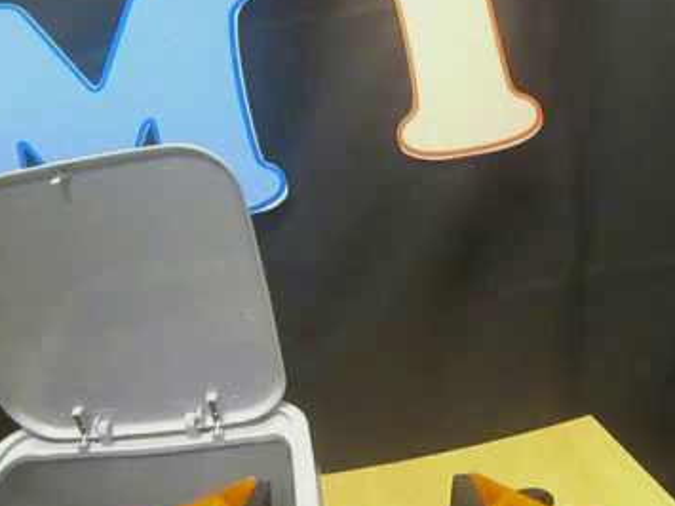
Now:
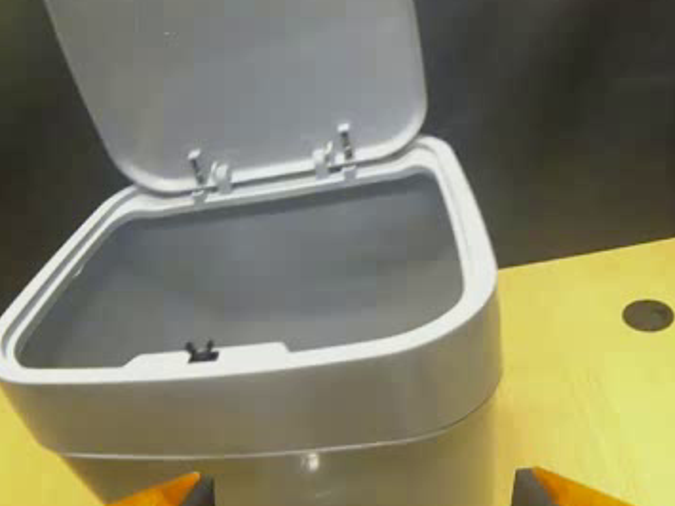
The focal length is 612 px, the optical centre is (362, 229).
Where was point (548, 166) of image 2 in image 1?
[433, 369]
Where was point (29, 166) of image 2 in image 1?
out of view
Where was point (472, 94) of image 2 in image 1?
[357, 310]
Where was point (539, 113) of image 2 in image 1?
[418, 322]
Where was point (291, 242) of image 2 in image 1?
[169, 488]
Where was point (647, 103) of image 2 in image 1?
[527, 304]
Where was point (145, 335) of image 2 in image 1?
out of view
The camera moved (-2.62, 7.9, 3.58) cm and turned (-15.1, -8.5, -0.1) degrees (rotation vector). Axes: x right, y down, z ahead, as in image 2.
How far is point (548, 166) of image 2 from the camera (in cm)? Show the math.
Same point in image 1: (433, 369)
Lens distortion: too large to triangulate
Depth ≈ 64.4 cm
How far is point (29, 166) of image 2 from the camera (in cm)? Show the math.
Same point in image 1: out of view, so can't triangulate
Depth ≈ 60.5 cm
